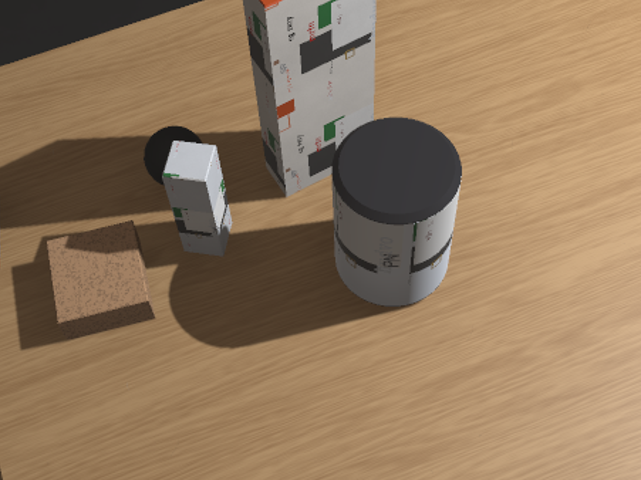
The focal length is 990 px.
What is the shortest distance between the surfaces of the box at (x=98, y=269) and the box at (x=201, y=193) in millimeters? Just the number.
28

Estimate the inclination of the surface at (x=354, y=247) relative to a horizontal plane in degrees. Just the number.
90

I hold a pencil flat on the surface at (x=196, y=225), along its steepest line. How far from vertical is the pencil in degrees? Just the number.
0

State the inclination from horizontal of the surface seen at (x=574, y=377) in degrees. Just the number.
0

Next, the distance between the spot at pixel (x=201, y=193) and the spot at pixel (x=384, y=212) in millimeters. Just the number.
119

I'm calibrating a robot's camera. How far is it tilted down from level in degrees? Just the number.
60

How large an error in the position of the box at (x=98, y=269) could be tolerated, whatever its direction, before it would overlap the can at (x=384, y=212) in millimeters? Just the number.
123

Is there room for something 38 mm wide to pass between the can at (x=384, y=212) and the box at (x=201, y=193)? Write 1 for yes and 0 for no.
1

